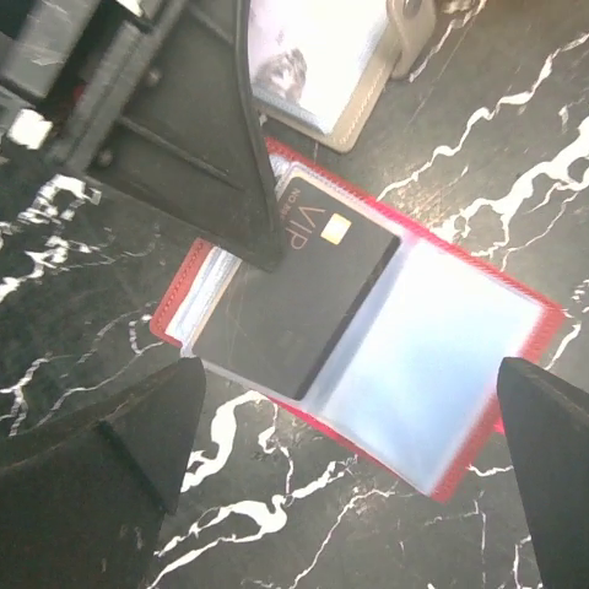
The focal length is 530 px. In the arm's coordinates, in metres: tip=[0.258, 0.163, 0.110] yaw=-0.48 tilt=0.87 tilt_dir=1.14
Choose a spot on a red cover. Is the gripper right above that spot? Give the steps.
Red cover: at (538, 338)
Spot straight below the gripper: (349, 336)
Gap right in the image ≈ 0.086 m
Gap up in the image ≈ 0.000 m
Image right, in the arm's axes = (cos(yaw), sin(yaw)) = (cos(-0.48), sin(-0.48)) = (0.887, -0.462)
Image up, in the arm's axes = (-sin(yaw), cos(yaw)) = (0.462, 0.887)
Move = gap right · image right + gap up · image up = 0.086 · (0.887, -0.462) + 0.000 · (0.462, 0.887) = (0.076, -0.040) m
Goal = tip + move = (0.258, 0.163) + (0.076, -0.040) = (0.334, 0.123) m
Length of the move = √(0.076² + (-0.040)²) = 0.086 m
Lined up (within 0.02 m)? 0.086 ≥ 0.02, so no
